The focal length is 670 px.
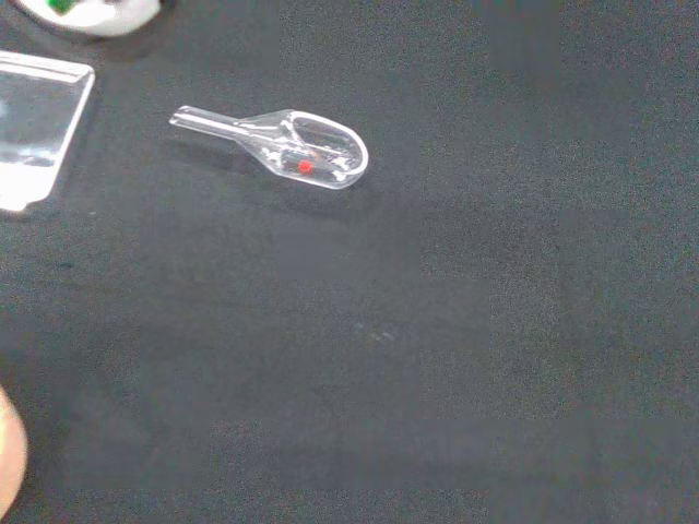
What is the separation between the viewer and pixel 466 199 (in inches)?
15.16

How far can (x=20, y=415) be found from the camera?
0.274 meters

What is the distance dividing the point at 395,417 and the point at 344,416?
0.078 feet

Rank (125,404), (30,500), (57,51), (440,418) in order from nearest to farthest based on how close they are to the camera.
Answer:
(30,500) < (125,404) < (440,418) < (57,51)

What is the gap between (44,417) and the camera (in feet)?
0.904

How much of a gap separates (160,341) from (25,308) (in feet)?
0.198

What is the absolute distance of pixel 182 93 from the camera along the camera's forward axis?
0.389 m

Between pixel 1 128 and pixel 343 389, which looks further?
pixel 1 128

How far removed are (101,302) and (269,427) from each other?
9.7cm

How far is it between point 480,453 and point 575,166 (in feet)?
0.667

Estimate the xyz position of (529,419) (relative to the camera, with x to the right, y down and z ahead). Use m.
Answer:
(0.083, 0.074, 0.316)

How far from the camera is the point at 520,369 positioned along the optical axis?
0.330 metres

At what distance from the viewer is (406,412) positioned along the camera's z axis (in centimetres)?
30.6

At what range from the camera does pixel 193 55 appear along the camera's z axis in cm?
40.8

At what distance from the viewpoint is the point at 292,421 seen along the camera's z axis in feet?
0.963

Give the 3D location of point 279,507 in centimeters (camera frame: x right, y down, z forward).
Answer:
(-3.0, 10.0, 27.3)

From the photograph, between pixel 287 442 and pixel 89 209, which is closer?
pixel 287 442
